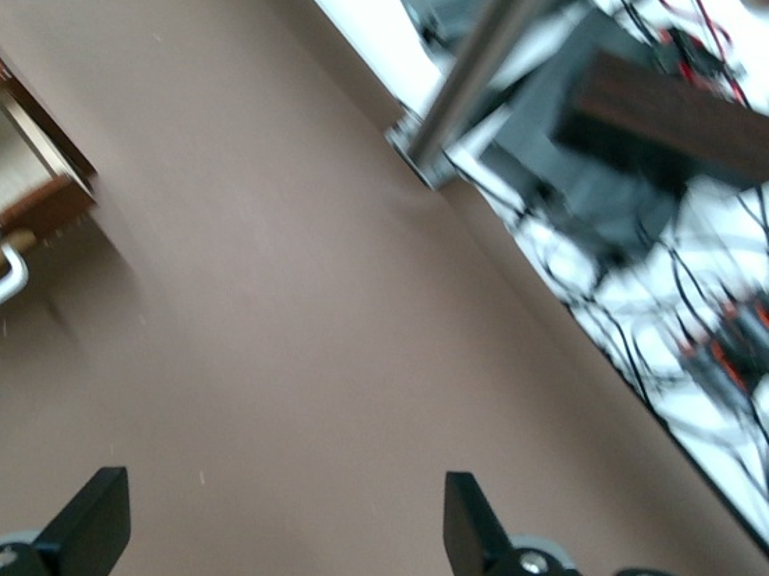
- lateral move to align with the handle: 25.6 centimetres left
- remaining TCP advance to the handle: 30.2 centimetres
